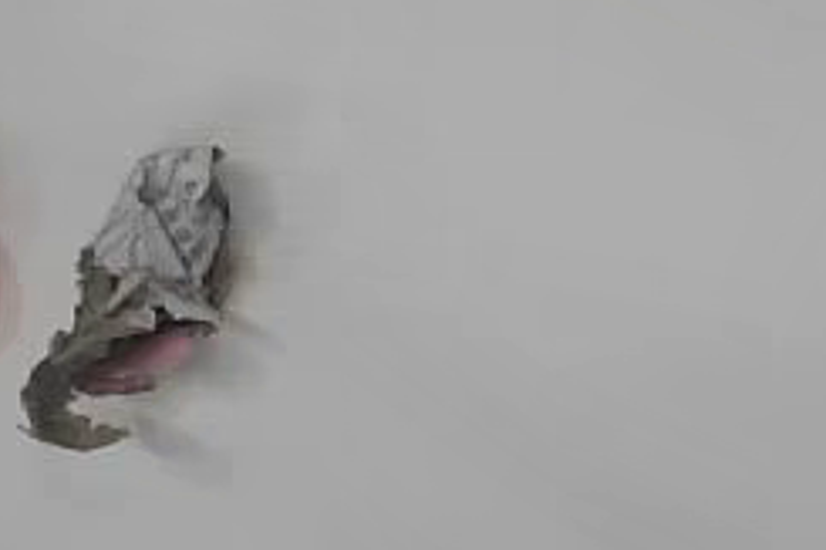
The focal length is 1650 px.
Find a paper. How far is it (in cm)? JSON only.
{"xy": [156, 261], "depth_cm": 34.2}
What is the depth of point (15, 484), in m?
0.36
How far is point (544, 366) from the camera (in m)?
0.34
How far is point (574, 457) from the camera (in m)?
0.33
